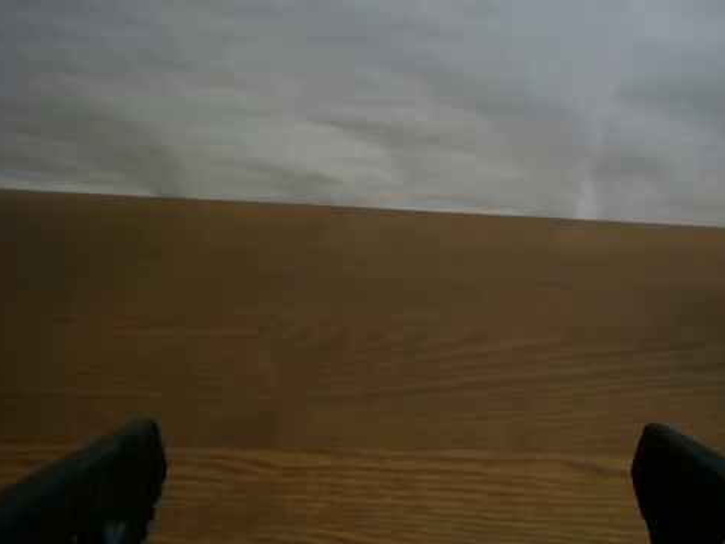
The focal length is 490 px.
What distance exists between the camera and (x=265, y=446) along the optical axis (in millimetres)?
311

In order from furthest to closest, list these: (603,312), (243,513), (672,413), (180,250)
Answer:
(180,250) > (603,312) > (672,413) > (243,513)

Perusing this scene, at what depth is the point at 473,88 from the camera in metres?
0.566

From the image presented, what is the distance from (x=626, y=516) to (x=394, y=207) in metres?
0.452

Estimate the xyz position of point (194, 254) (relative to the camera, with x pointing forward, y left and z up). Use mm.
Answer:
(521, 174, 18)

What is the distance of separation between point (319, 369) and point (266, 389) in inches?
1.63

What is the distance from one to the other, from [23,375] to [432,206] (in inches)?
18.35

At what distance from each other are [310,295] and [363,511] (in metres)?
0.223

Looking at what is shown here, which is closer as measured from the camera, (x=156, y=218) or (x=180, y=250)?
(x=180, y=250)

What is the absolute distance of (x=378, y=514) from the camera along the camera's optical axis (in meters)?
0.271

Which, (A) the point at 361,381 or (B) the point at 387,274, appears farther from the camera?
(B) the point at 387,274

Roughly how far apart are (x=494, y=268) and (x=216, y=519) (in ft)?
1.168

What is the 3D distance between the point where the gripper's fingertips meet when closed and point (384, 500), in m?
0.205

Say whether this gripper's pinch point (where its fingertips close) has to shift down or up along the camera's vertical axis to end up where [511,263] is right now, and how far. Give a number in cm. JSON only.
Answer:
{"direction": "up", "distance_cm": 4.5}

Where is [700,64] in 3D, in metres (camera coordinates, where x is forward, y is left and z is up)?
(0.537, -0.390, 0.240)

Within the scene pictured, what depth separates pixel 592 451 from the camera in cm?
30.8

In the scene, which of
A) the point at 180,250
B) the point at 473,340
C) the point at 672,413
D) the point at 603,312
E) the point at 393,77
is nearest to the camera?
the point at 672,413

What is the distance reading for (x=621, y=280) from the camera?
0.501 m

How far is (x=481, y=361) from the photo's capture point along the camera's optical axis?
383 millimetres

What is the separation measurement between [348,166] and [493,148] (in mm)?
183

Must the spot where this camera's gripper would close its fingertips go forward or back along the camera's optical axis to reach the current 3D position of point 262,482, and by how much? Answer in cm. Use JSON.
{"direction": "forward", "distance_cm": 19.2}

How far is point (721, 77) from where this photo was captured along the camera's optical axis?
0.542 m

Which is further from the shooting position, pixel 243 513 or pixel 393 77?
pixel 393 77

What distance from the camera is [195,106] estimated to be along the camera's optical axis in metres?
0.593

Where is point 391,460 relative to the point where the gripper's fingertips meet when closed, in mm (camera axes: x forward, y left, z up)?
(206, -12, -80)

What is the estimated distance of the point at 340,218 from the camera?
0.610 meters

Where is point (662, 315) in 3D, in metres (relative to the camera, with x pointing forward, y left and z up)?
(0.445, -0.285, -0.041)
